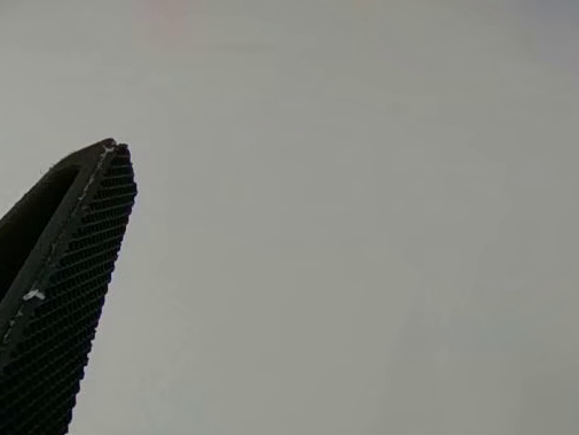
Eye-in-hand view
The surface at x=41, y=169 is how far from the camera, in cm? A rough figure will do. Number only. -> 37
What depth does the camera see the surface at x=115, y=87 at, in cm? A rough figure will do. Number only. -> 43
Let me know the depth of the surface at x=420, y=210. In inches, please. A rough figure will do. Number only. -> 13
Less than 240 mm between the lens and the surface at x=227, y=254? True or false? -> False.
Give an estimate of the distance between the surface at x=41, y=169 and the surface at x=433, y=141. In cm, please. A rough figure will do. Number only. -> 19
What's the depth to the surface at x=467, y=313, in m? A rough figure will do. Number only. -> 0.28
